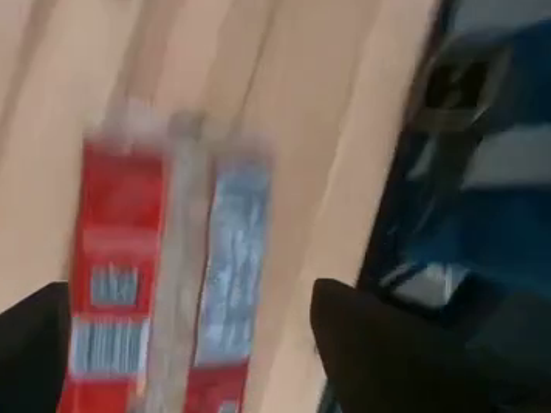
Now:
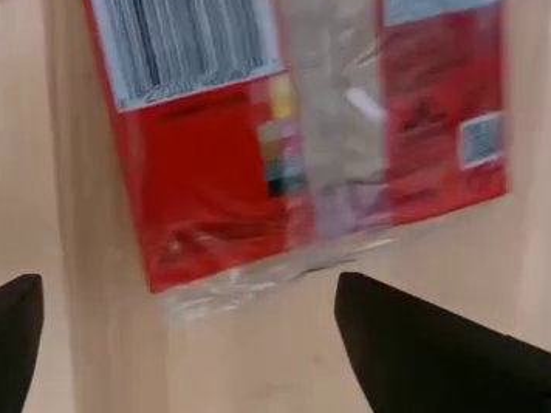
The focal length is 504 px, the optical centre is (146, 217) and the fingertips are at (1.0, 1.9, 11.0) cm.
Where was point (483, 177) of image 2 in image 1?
out of view
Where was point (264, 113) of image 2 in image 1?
[132, 389]
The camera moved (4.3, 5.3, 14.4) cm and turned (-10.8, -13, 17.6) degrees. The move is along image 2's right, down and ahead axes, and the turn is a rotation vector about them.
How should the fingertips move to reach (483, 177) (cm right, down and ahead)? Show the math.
Match in image 1: out of view, so can't triangulate
Estimated depth ~ 13.4 cm
Right of the camera = (x - centre x) * depth / focal length = (483 - 146) * 13.4 / 504 = 9.0 cm
Down from the camera = (y - centre y) * depth / focal length = (177 - 217) * 13.4 / 504 = -1.1 cm
Offset = (right, down, depth) - fingertips = (9.0, -1.1, 13.4) - (1.0, 1.9, 11.0) = (8.0, -3.0, 2.4) cm
Would closing now pinch that exact spot? no
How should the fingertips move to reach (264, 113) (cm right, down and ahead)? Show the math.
Match in image 1: (132, 389)
Lens distortion: small
Corrected for the turn = (132, 389) rotated by (10.8, 13, -17.6) degrees = (282, 272)
Disparity in y = 272 - 113 = 159 px
Pixels from centre = 272 - 217 = 55 px
Depth = (focal length * move down - pixels from centre * move ahead) / disparity = (504 * 5.3 - 55 * 14.4) / 159 = (2671.2 - 792) / 159 = 1879.2 / 159 = 11.8 cm
Right of the camera = (x - centre x) * depth / focal length = (264 - 146) * 11.8 / 504 = 2.8 cm
Down from the camera = (y - centre y) * depth / focal length = (113 - 217) * 11.8 / 504 = -2.4 cm
Offset = (right, down, depth) - fingertips = (2.8, -2.4, 11.8) - (1.0, 1.9, 11.0) = (1.8, -4.3, 0.8) cm
Would closing now pinch that exact spot? no
